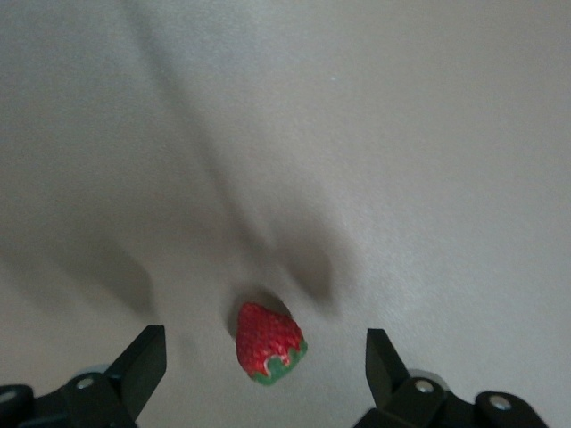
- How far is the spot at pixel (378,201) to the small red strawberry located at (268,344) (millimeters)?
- Looks like 83 millimeters.
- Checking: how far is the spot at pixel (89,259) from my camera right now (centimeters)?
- 15.6 centimeters, roughly.
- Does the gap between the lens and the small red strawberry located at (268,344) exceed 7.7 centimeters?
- yes
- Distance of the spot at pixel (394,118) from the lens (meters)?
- Around 0.158 meters.
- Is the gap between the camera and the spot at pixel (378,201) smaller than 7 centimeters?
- no
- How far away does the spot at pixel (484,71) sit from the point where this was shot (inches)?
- It's about 6.2 inches away.
